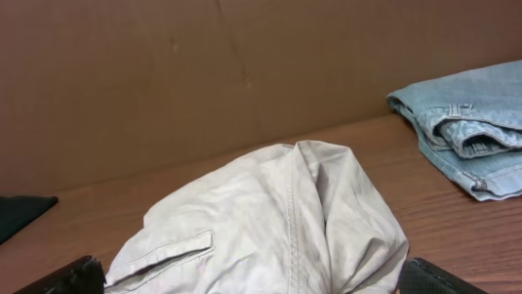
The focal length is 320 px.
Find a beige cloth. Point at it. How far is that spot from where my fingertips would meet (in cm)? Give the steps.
Where the fingertips would meet: pixel (250, 274), depth ≈ 9.5 cm
Beige cloth: pixel (265, 253), depth ≈ 24.2 cm
Ahead = object depth − fingertip depth = 24.2 − 9.5 = 14.7 cm
Right of the fingertips ≈ 1.2 cm
Down from the fingertips ≈ 3.8 cm
Total distance = √(ahead² + right² + down²) = √(14.7² + 1.2² + 3.8²) = 15.2 cm
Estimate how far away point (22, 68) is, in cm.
61.7
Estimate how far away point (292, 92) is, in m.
0.59
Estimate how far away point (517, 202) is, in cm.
31.7
